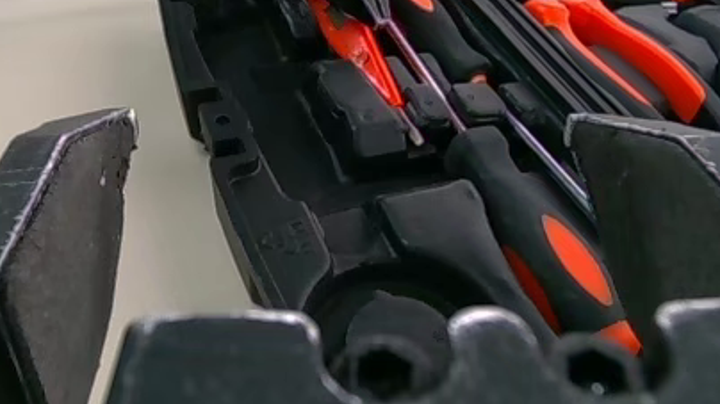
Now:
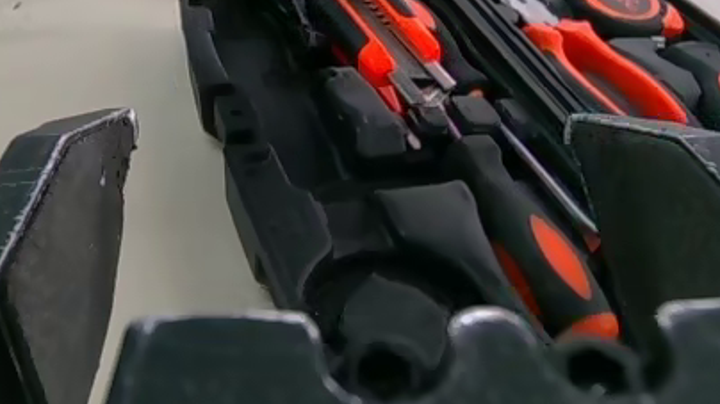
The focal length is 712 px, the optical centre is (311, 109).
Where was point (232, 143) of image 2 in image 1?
[218, 155]
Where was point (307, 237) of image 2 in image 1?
[303, 254]
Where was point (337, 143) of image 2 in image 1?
[333, 143]
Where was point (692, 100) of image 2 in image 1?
[708, 71]
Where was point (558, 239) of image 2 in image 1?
[573, 239]
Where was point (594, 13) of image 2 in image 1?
out of view
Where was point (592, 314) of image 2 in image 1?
[613, 322]
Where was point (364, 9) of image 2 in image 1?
moved
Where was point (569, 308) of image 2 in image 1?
[588, 316]
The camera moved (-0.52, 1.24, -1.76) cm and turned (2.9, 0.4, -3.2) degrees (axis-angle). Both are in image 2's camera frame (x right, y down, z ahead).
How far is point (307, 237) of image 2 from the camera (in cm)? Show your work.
Match in image 1: (303, 254)
Lens distortion: small
Without the rotation = (303, 254) rotated by (-2.9, -0.4, 3.2) degrees = (289, 291)
Disparity in y = 291 - 237 = 54 px
Pixels from centre = 291 - 109 = 182 px
Depth = (focal length × move down - pixels from centre × move ahead) / disparity = (712 × 1.24 - 182 × (-1.76)) / 54 = (882.88 - (-320.32)) / 54 = 1203.2 / 54 = 22.3 cm
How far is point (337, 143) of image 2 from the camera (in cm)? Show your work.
Match in image 1: (333, 143)
Lens distortion: small
Without the rotation = (333, 143) rotated by (-2.9, -0.4, 3.2) degrees = (325, 180)
Disparity in y = 180 - 143 = 37 px
Pixels from centre = 180 - 109 = 71 px
Depth = (focal length × move down - pixels from centre × move ahead) / disparity = (712 × 1.24 - 71 × (-1.76)) / 37 = (882.88 - (-124.96)) / 37 = 1007.84 / 37 = 27.2 cm
